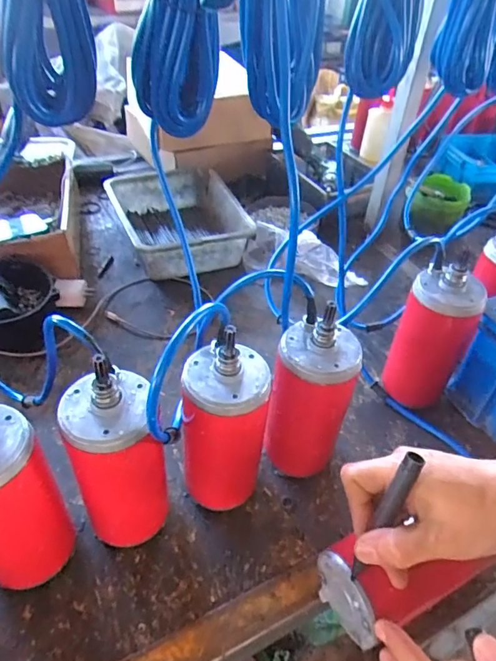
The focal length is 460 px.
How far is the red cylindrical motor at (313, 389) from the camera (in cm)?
46.4
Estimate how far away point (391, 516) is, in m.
0.34
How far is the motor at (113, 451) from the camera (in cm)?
40.3
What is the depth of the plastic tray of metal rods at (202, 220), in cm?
83.7
